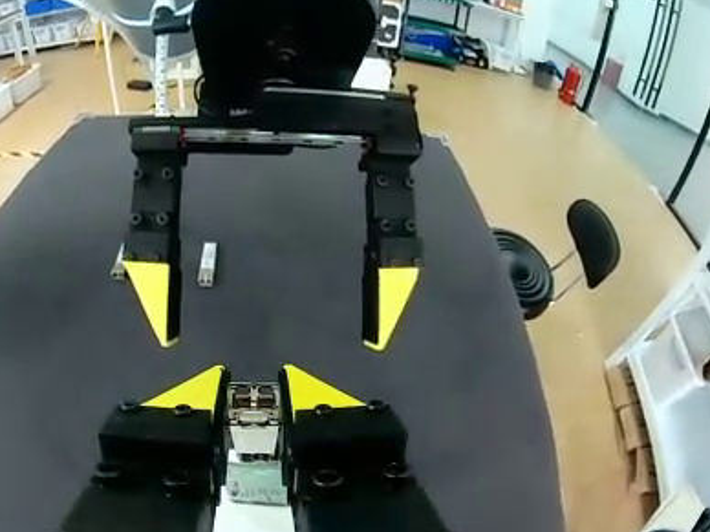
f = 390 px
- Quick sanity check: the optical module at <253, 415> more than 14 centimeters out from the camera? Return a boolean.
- false
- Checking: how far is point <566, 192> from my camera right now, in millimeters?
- Depth: 2117 millimeters.
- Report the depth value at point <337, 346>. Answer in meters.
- Close to 0.348 meters.
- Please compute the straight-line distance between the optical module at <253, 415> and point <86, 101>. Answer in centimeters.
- approx 295.7 centimeters
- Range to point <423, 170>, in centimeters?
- Somewhere near 57.1 centimeters.
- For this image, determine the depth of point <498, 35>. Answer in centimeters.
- Roughly 349.1 centimeters.
